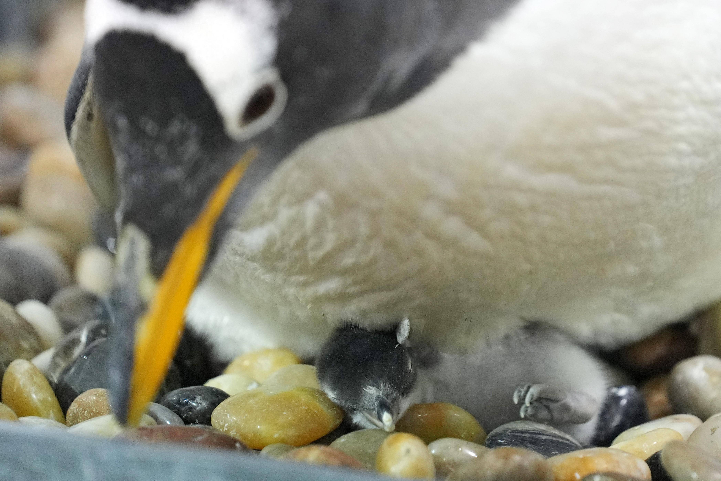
### Guess the length of the brown pebble @ <185, 437>. Use mm.
43 mm

### How long is the black pebble @ <532, 438>, as best you can tell in mm?
35 mm

### How far into the scene is the white pebble @ <105, 426>, counting from the camera in mm?
418 mm

### Next: overall length of the wet stone @ <277, 416>. Use mm.
48 mm

